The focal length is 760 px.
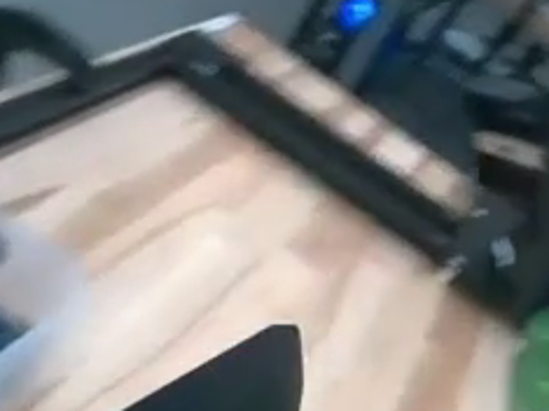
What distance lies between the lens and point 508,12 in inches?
64.98

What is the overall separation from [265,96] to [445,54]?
83.84 inches

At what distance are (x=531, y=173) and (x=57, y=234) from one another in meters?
0.312

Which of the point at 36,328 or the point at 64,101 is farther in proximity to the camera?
the point at 64,101

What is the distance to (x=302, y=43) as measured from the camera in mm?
2581

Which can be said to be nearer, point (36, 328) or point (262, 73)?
point (36, 328)

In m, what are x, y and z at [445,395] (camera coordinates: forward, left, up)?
(0.545, -0.125, -0.141)

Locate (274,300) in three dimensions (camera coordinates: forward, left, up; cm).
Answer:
(54.9, -0.2, -6.7)

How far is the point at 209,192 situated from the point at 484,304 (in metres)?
0.258

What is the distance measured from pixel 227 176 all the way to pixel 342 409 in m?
0.227

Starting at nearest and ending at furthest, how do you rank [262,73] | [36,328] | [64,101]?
[36,328], [64,101], [262,73]

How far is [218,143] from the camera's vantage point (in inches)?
26.42

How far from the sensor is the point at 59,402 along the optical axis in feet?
1.389

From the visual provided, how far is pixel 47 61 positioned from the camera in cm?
62.1

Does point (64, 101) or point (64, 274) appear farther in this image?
point (64, 101)

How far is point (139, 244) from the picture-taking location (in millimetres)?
538

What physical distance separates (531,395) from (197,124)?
482 mm

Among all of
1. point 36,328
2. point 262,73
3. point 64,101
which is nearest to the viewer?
point 36,328

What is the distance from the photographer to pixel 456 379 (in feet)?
1.850

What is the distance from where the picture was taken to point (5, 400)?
0.412m

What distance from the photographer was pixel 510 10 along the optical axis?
64.88 inches

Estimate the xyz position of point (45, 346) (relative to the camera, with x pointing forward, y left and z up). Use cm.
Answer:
(40.9, 11.0, -7.0)
